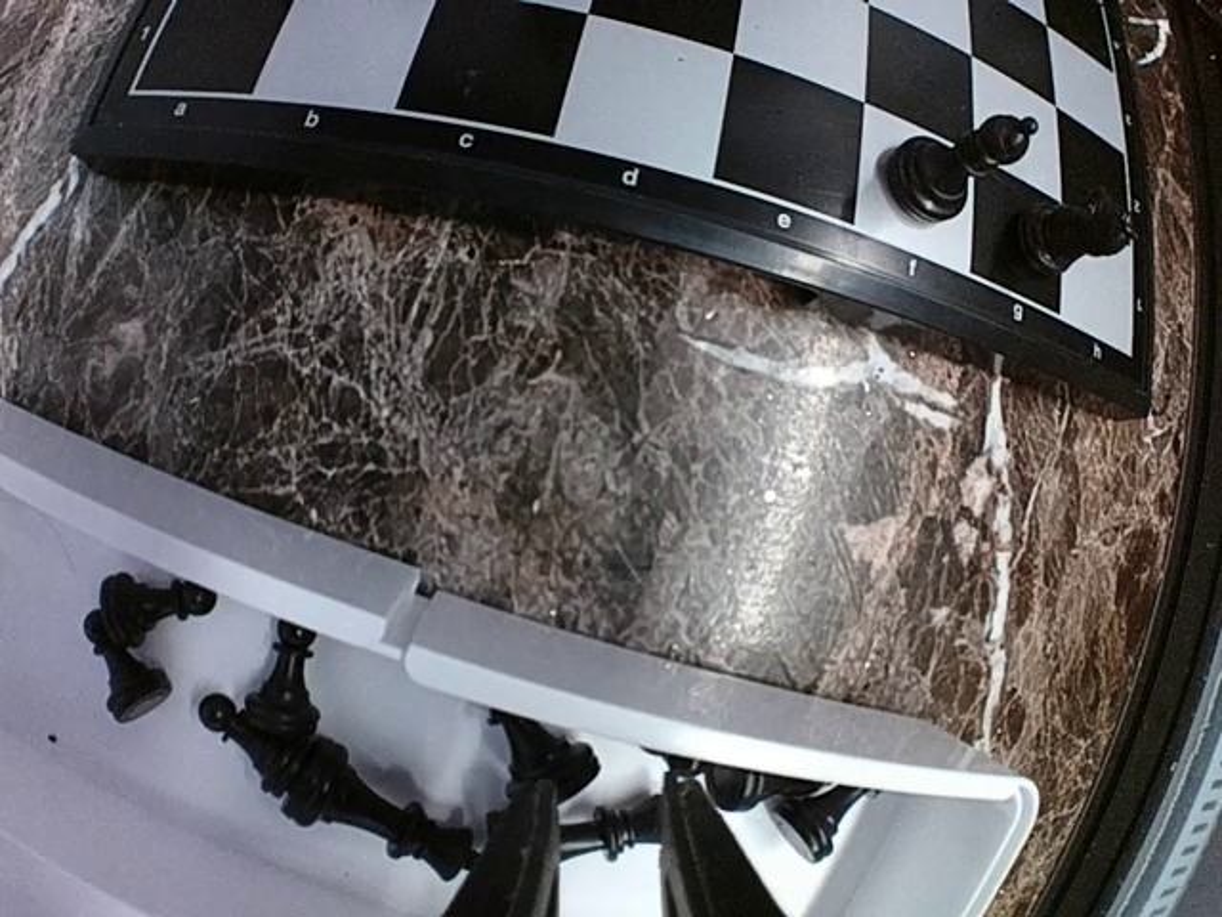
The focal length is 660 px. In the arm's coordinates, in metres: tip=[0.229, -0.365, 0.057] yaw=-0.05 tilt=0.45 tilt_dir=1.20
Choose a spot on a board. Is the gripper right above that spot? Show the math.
Board: at (722, 128)
Spot straight below the gripper: (586, 735)
Gap right in the image ≈ 0.029 m
Gap up in the image ≈ 0.120 m
Image right, in the arm's axes = (cos(yaw), sin(yaw)) = (cos(-0.05), sin(-0.05)) = (0.999, -0.050)
Image up, in the arm's axes = (-sin(yaw), cos(yaw)) = (0.050, 0.999)
Move = gap right × image right + gap up × image up = 0.029 × (0.999, -0.050) + 0.120 × (0.050, 0.999) = (0.035, 0.118) m
New position = tip + move = (0.229, -0.365) + (0.035, 0.118) = (0.264, -0.247) m
Length of the move = √(0.035² + 0.118²) = 0.123 m
Lined up (within 0.02 m)? 0.123 ≥ 0.02, so no
